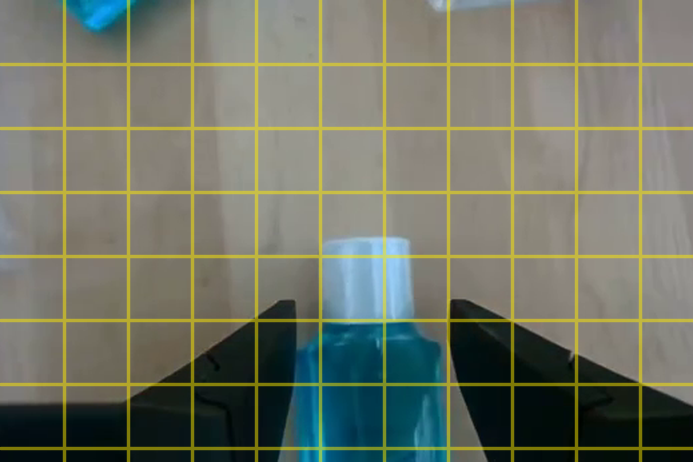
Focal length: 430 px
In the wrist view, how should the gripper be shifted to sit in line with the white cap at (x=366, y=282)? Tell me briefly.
Approximately 0.3 cm left and 1.4 cm up.

